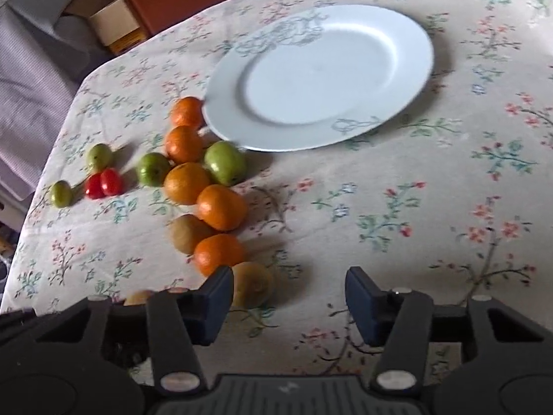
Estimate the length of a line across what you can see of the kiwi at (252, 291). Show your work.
Actual size ≈ 2.5 cm
Edge pixels: (252, 262), (252, 308)
Size in the image = 308 - 262 = 46 px
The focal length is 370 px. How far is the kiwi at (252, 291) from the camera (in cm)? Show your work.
Depth = focal length × actual size / size in the image = 370 × 2.5 / 46 = 20.1 cm
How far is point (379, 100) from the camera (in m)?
0.257
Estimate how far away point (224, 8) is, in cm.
45.0
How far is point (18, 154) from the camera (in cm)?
59.9
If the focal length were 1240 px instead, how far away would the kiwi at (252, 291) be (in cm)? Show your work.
Depth = focal length × actual size / size in the image = 1240 × 2.5 / 46 = 67.4 cm
